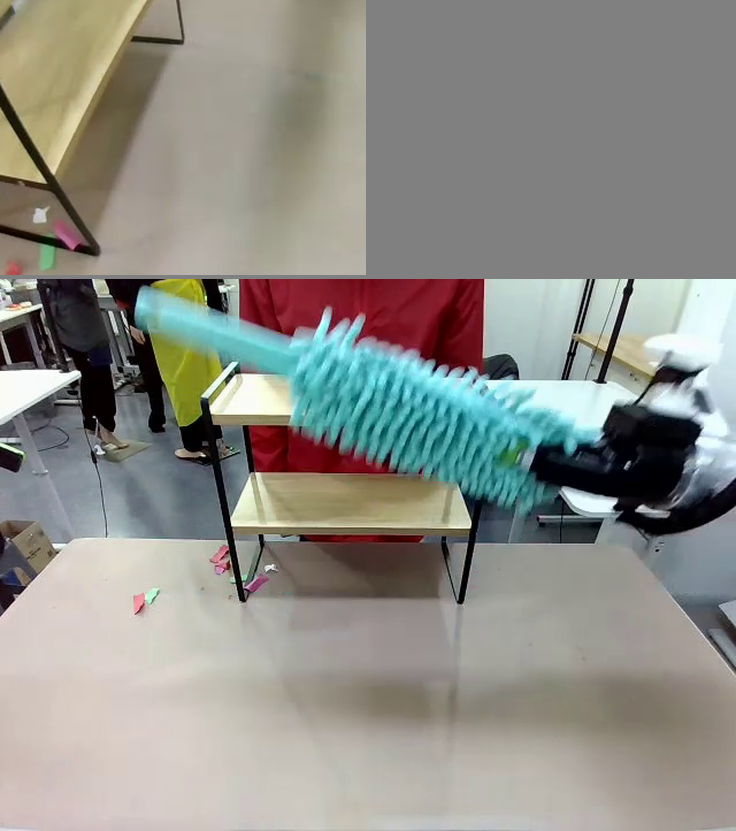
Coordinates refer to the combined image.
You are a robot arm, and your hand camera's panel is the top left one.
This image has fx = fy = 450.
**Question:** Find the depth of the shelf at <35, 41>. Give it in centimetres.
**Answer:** Judging by eye, the shelf at <35, 41> is 56.1 centimetres from the camera.

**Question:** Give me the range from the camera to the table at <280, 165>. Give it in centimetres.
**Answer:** From the viewpoint of this photo, the table at <280, 165> is 58.7 centimetres away.

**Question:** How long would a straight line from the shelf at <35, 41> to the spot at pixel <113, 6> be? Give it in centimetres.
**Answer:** Between the shelf at <35, 41> and the spot at pixel <113, 6>, the distance is 11.5 centimetres.

